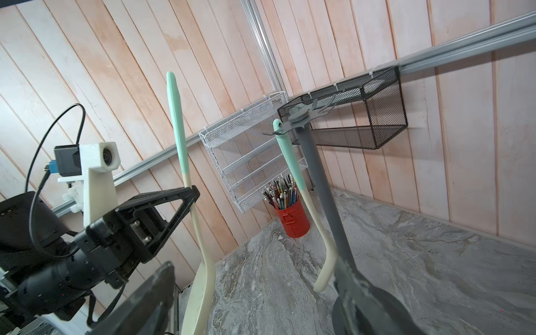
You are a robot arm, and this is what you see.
| the teal handle at [283, 140] left or right of hand | Right |
| fingertip plane to the teal handle at [283, 140] | 18.2 centimeters |
